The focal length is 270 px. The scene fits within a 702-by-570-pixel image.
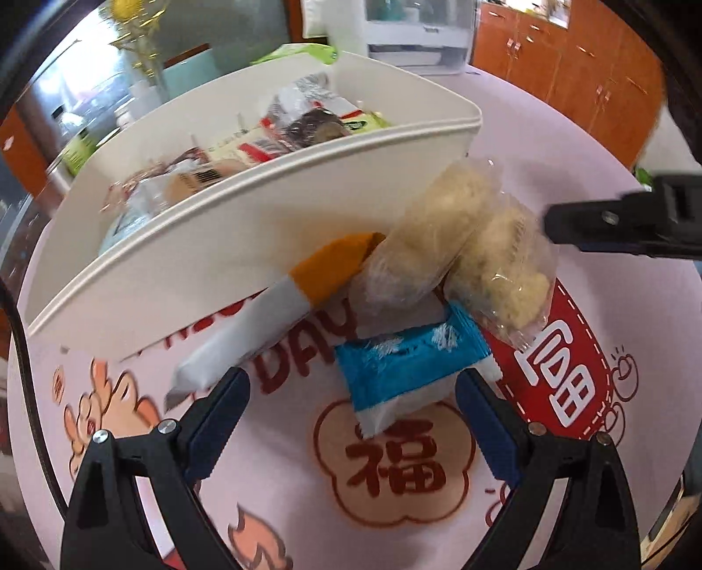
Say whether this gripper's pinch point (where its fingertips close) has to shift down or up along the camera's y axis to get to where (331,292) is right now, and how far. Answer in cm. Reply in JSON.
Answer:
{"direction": "up", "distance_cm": 3.7}

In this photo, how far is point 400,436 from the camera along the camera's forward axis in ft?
0.404

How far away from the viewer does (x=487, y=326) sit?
0.137 metres

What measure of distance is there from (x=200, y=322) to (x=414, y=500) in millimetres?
166

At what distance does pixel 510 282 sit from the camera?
0.122 m

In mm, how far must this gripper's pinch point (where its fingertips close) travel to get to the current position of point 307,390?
27

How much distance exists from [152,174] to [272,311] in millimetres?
235

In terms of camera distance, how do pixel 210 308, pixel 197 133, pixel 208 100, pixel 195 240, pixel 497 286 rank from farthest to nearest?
pixel 197 133, pixel 208 100, pixel 210 308, pixel 497 286, pixel 195 240

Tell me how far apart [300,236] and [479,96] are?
42.9 cm

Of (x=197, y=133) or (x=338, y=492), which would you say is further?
(x=197, y=133)

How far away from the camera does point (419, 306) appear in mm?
156

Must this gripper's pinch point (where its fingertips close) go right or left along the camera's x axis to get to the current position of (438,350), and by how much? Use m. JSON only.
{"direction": "right", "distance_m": 0.043}

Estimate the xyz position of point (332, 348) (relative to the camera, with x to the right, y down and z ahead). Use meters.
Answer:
(-0.009, 0.029, 0.147)

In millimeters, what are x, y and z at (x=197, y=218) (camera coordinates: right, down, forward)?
(-61, -32, 92)

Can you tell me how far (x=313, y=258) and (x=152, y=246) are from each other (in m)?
0.073

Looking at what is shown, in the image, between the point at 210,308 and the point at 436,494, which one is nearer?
the point at 436,494

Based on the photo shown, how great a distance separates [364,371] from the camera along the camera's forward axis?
0.413 ft

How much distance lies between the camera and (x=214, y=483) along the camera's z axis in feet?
0.367

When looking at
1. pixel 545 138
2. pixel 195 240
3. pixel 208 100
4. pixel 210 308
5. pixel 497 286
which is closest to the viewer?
pixel 195 240

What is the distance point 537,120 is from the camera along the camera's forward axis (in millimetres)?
291

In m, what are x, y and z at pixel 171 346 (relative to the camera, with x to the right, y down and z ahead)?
(-0.120, 0.033, 0.152)

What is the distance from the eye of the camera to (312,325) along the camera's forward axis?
0.154 meters

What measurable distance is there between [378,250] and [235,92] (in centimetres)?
27.0

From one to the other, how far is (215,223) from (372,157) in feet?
0.241

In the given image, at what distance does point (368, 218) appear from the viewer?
0.149 meters

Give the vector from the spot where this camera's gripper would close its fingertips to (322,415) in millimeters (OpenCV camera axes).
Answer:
(-14, 27, 0)

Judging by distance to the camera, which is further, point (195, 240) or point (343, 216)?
point (343, 216)
